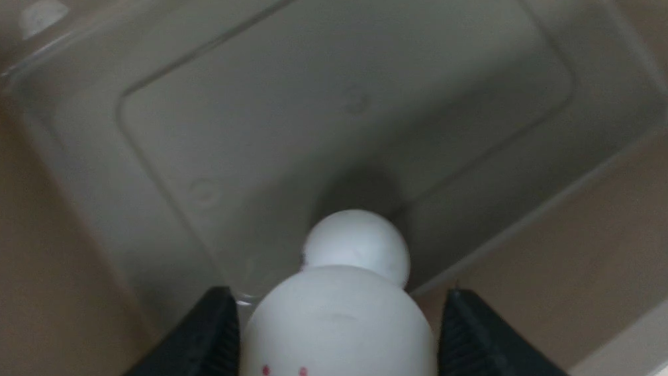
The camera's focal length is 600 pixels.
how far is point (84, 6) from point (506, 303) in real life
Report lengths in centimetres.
approximately 19 cm

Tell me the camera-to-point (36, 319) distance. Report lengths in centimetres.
approximately 18 cm

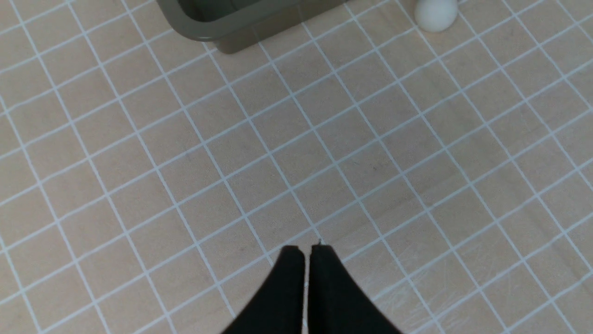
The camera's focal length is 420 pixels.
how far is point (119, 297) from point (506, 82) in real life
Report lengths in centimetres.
approximately 41 cm

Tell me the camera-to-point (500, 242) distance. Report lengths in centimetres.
approximately 38 cm

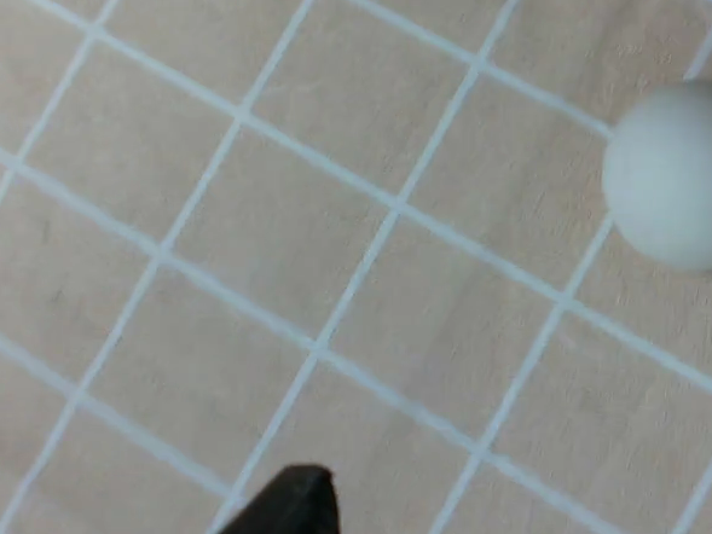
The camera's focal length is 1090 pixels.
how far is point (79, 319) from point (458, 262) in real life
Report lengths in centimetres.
approximately 10 cm

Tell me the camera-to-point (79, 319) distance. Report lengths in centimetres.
approximately 29 cm

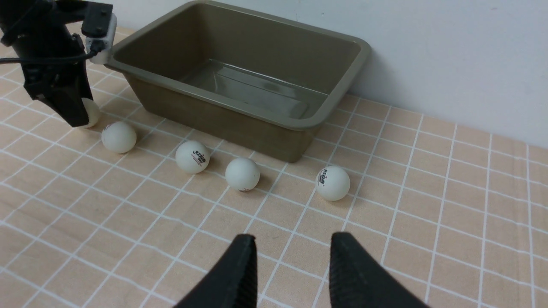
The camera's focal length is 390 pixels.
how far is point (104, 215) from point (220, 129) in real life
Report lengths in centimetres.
approximately 17 cm

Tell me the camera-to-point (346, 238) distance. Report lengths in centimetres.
approximately 11 cm

